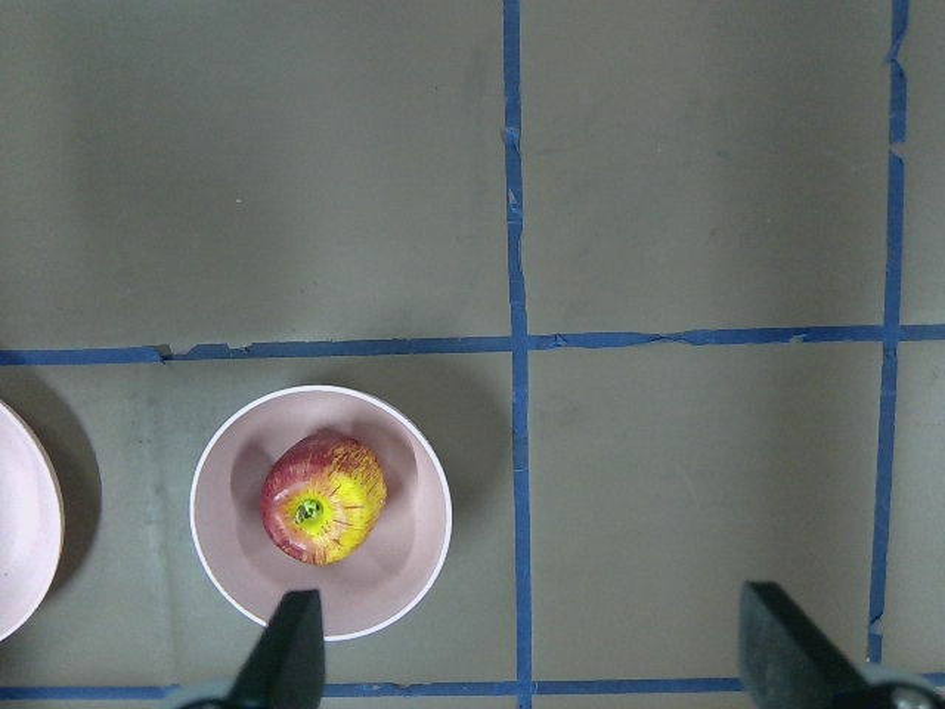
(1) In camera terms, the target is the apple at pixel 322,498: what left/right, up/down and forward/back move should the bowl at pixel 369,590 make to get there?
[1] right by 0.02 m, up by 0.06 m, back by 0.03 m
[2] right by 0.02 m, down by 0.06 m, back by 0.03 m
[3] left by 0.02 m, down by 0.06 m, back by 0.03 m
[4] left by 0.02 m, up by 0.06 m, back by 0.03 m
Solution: [4] left by 0.02 m, up by 0.06 m, back by 0.03 m
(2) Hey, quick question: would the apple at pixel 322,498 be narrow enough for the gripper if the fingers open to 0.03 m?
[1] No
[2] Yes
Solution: [1] No
